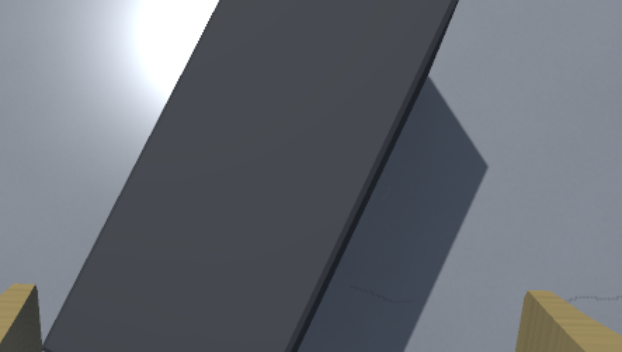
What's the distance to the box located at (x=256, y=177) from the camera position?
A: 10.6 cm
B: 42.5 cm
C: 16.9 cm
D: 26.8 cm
A: 10.6 cm
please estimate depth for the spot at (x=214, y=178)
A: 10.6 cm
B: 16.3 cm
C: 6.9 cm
A: 10.6 cm
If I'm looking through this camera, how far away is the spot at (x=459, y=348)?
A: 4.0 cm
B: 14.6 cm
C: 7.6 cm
B: 14.6 cm
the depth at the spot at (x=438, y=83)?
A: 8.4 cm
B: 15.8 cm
B: 15.8 cm
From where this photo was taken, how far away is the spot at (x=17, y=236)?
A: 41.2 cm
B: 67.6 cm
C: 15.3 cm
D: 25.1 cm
C: 15.3 cm
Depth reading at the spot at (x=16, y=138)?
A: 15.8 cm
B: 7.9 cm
A: 15.8 cm
